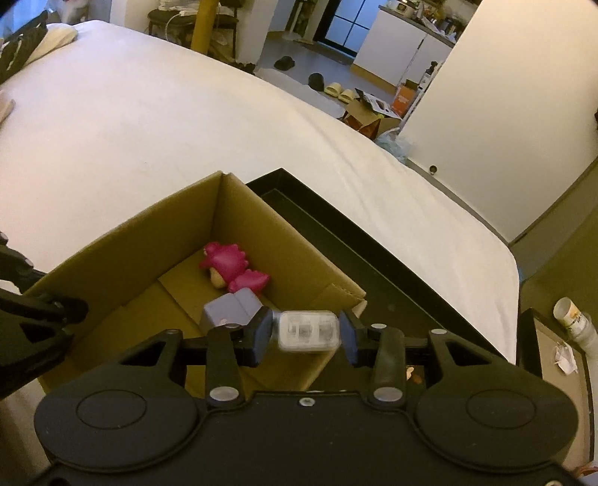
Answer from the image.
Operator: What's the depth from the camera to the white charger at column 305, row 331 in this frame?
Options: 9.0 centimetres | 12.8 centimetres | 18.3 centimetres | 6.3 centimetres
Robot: 12.8 centimetres
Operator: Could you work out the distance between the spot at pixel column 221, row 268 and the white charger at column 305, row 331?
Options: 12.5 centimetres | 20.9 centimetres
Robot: 12.5 centimetres
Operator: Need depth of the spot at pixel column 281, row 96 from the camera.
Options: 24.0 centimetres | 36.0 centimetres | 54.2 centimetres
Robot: 54.2 centimetres
